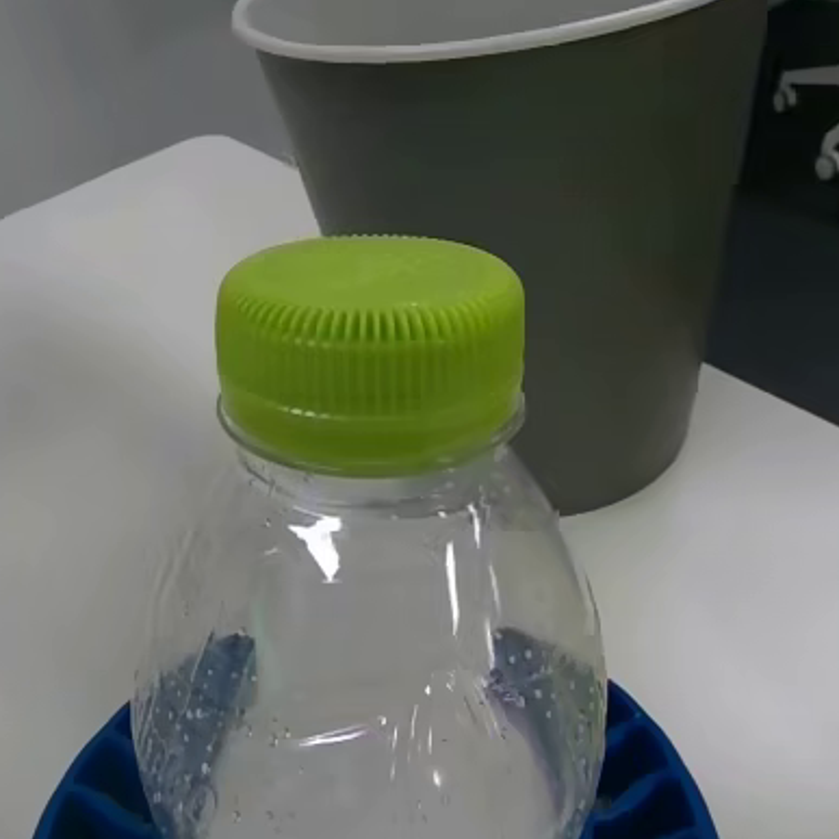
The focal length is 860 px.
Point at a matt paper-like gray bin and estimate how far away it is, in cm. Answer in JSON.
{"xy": [592, 100], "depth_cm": 25.9}
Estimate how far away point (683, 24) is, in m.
0.25
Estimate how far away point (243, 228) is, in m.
0.70
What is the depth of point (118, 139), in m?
1.69
